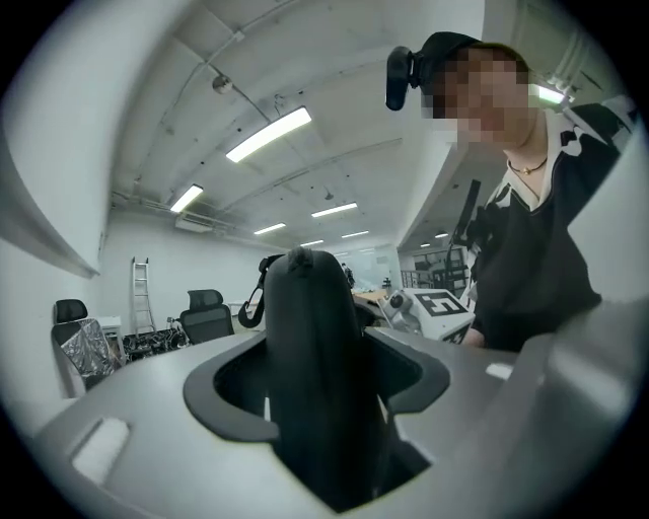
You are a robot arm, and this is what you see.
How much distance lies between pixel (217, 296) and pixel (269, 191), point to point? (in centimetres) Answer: 327 cm.
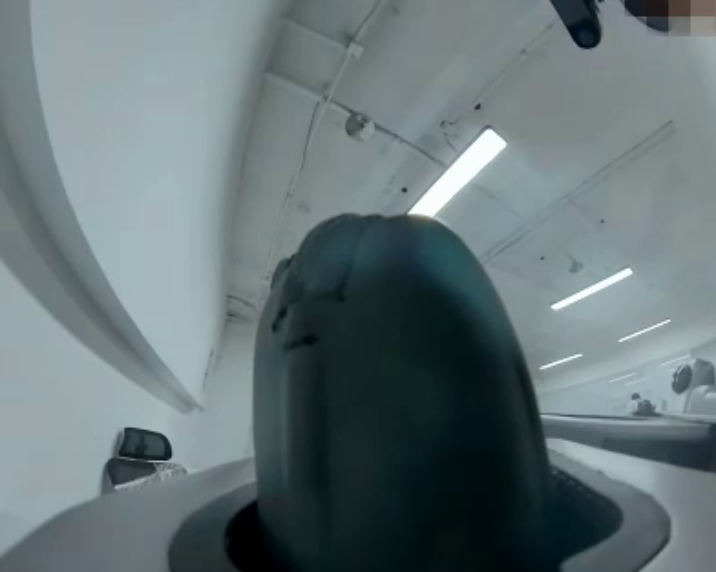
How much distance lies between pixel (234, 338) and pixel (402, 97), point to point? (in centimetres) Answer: 442 cm.
